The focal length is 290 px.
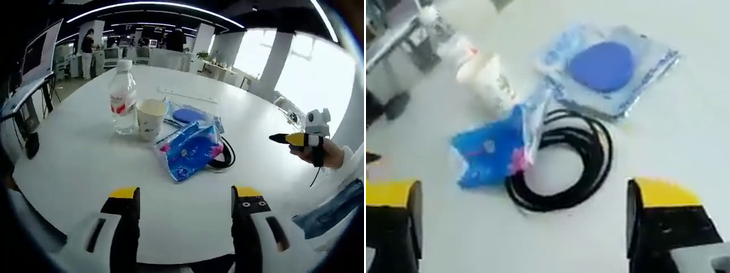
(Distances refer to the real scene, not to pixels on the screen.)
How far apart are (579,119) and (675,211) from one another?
0.246 m

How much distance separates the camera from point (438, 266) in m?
0.276

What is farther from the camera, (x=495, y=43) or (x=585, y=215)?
(x=495, y=43)

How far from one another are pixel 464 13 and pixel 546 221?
2.123 metres

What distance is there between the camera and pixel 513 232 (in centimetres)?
27.0

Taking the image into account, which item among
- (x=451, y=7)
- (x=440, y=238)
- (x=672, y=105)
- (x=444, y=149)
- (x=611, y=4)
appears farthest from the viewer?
(x=451, y=7)

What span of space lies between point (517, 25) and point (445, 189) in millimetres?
457

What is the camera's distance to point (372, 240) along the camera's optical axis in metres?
0.070

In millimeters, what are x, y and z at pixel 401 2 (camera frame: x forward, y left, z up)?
(748, 455, 393)

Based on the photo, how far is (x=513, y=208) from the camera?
291 mm

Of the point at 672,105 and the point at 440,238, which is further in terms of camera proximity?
the point at 440,238

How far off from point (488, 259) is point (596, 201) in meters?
0.112

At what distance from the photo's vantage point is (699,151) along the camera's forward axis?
8.80 inches

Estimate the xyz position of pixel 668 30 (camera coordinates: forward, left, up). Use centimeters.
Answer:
(34.6, -16.3, 13.0)

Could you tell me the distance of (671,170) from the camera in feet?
0.754

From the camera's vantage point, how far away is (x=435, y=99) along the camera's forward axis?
609 mm

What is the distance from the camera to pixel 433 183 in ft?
1.275

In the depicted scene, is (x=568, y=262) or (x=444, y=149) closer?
(x=568, y=262)

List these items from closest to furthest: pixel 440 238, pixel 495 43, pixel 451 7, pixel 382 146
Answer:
pixel 440 238
pixel 382 146
pixel 495 43
pixel 451 7

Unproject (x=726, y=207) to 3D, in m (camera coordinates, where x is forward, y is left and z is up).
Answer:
(0.181, -0.127, -0.060)

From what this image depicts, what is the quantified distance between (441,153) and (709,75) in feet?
1.249

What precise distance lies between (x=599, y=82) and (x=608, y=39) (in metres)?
0.086

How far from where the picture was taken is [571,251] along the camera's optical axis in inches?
8.99
